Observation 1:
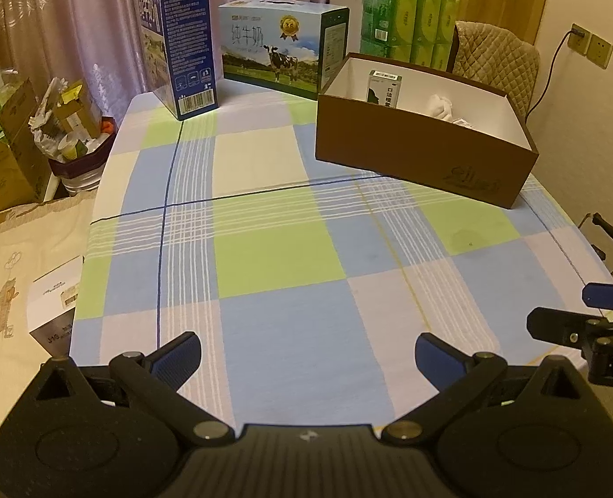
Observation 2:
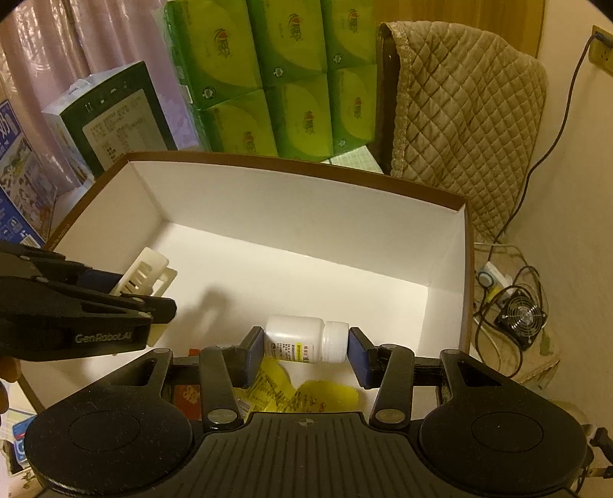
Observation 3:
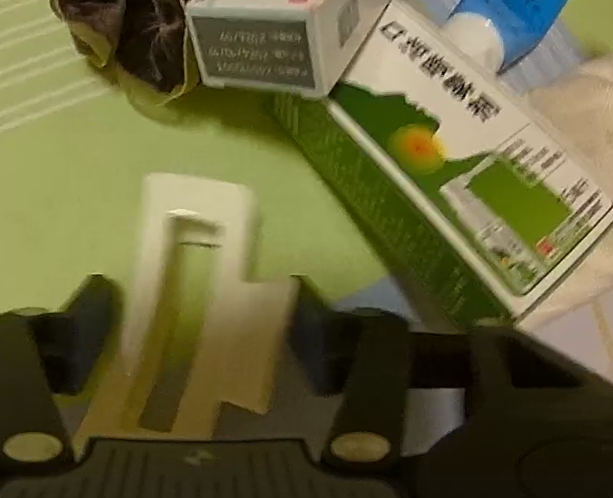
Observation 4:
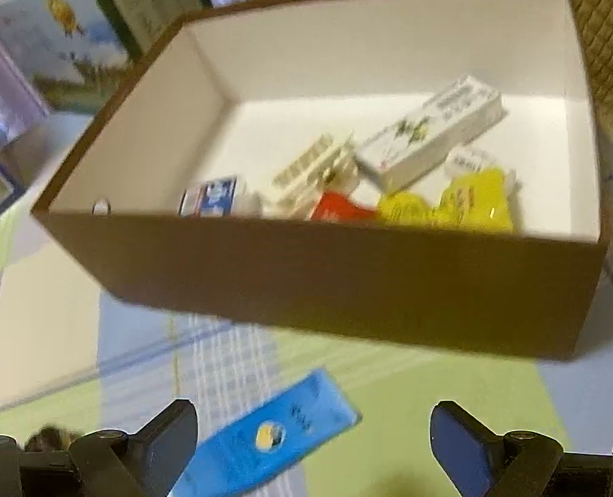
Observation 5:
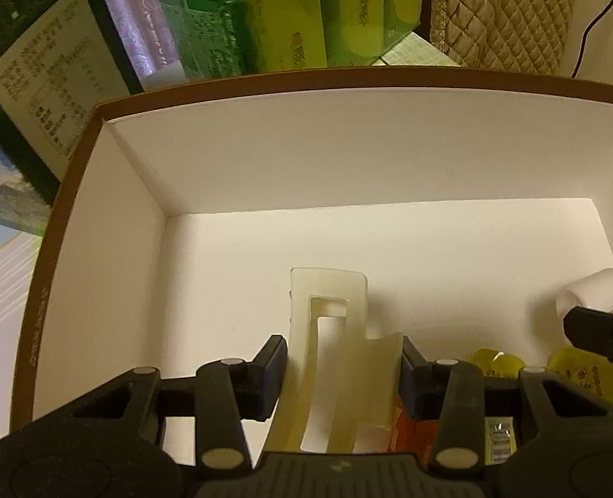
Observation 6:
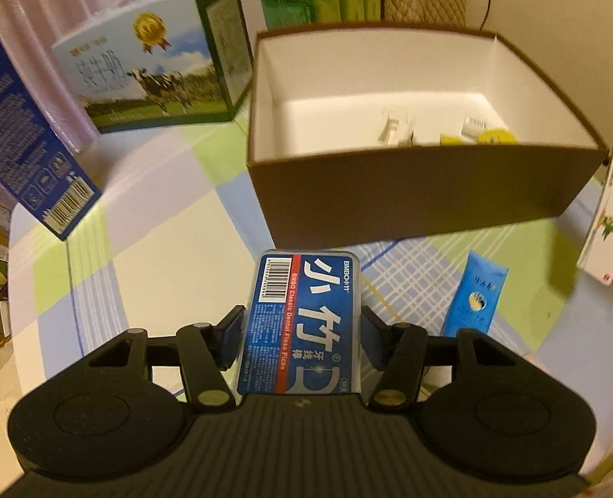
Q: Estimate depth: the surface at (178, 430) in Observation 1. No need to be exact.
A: About 0.06 m from the camera.
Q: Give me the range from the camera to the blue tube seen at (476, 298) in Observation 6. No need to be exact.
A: About 0.23 m from the camera.
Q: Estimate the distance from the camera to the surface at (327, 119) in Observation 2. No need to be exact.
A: I'd estimate 0.34 m.
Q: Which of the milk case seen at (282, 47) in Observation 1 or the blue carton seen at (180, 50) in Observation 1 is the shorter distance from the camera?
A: It's the blue carton.
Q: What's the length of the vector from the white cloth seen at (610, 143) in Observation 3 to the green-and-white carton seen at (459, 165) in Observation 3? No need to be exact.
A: Somewhere around 0.06 m.
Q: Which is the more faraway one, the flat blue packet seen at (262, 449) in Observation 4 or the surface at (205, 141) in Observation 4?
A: The surface at (205, 141) in Observation 4, it's more distant.
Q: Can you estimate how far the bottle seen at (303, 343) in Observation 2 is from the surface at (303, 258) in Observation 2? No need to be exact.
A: I'd say 0.16 m.
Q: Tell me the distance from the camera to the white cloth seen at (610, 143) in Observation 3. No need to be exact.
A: The camera is 0.16 m from the white cloth seen at (610, 143) in Observation 3.
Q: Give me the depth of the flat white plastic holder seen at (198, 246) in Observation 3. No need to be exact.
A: That's 0.15 m.
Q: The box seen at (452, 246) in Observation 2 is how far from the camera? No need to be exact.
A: 0.19 m.
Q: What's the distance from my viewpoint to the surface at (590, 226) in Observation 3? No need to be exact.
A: The depth is 0.14 m.
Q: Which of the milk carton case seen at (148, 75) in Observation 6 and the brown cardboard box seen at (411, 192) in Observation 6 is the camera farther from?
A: It's the milk carton case.
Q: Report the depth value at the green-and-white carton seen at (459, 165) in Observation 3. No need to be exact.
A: 0.15 m.
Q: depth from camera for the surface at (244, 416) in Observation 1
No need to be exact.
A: 0.28 m.
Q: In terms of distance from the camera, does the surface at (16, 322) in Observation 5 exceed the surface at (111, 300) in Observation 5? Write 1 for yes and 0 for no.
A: 1
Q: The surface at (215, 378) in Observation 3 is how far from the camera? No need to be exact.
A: It's roughly 0.15 m from the lens.
